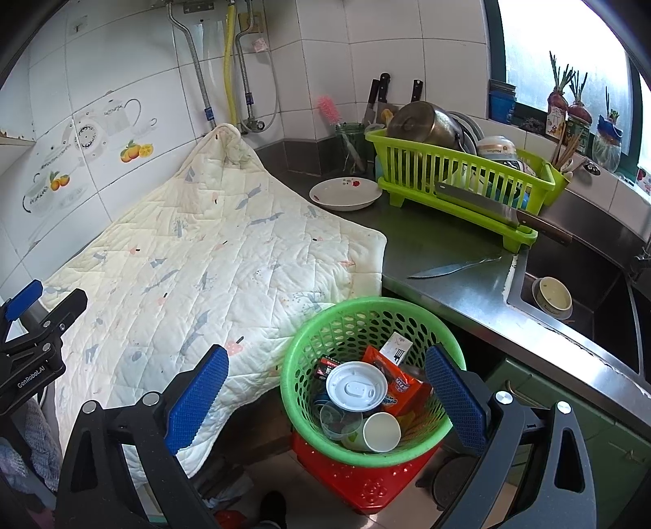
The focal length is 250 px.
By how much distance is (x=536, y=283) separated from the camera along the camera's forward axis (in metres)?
0.514

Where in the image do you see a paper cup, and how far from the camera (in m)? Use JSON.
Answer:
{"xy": [380, 431], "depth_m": 0.327}

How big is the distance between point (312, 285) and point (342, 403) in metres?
0.193

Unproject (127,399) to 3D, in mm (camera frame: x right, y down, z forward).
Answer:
(-306, 190, 263)

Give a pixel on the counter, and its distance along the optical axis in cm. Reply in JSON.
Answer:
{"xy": [447, 268], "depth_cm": 41.2}

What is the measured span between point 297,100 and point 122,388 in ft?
2.873

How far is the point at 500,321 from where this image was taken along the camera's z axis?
1.038ft

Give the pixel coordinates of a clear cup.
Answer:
(337,419)

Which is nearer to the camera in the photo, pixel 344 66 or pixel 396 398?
pixel 396 398

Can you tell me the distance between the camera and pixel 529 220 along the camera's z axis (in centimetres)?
32.3

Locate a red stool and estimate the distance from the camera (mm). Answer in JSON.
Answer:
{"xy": [346, 476], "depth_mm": 400}

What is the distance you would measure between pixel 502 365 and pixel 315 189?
58.7 centimetres

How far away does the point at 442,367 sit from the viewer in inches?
3.63

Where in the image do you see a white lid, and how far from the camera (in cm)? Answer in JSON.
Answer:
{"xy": [356, 386], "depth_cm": 36.8}

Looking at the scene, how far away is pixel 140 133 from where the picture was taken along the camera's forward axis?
45.2cm

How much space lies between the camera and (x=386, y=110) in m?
0.666

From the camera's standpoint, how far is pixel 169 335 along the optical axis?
35.3cm

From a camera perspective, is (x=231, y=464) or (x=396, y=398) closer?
(x=396, y=398)

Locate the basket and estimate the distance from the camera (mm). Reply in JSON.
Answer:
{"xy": [309, 358], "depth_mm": 401}

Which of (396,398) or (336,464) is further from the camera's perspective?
(336,464)

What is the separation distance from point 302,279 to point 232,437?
2.553ft

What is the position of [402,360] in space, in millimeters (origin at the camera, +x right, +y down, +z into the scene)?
(131, 142, 395)

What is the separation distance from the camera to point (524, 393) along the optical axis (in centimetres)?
30.4
